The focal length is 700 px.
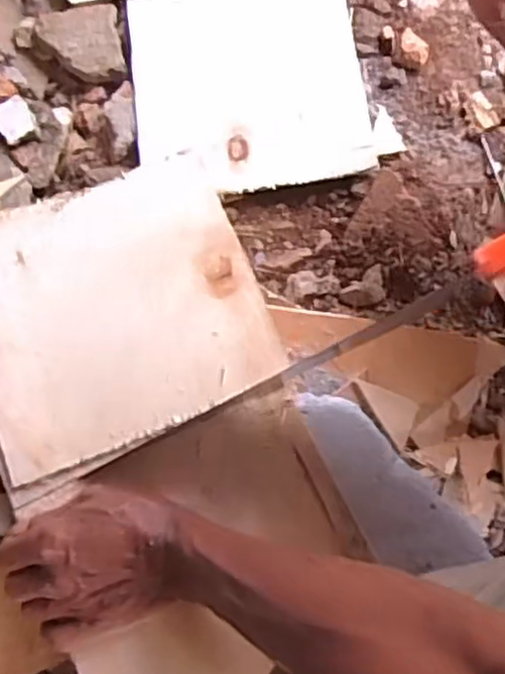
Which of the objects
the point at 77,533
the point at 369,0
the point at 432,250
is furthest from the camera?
the point at 369,0

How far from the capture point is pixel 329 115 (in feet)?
2.189

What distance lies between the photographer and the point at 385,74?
713 millimetres

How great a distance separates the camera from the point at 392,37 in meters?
0.719

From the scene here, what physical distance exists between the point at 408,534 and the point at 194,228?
0.872 ft

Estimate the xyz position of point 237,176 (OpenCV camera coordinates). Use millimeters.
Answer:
(-14, -148, 647)

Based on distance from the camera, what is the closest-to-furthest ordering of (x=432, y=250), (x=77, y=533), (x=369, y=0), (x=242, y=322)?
(x=77, y=533) → (x=242, y=322) → (x=432, y=250) → (x=369, y=0)

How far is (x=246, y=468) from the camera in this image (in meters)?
0.485

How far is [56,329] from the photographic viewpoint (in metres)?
0.509

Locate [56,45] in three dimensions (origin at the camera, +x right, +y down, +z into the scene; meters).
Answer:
(-0.192, -0.286, 0.683)

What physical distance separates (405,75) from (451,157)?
97mm

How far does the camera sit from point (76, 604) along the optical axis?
0.453m

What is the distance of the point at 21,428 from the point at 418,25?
1.861 feet

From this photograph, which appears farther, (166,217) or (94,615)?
(166,217)

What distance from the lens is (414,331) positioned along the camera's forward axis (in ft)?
2.024

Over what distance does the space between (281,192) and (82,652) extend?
0.413 m

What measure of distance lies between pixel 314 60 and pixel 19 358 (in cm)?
40.9

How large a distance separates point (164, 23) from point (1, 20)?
0.171 meters

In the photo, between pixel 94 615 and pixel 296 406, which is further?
pixel 296 406

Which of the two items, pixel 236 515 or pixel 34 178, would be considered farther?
pixel 34 178

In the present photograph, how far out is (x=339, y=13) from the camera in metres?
0.700

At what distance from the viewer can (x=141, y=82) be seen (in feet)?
2.233

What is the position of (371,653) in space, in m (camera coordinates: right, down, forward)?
(0.051, 0.135, 0.304)
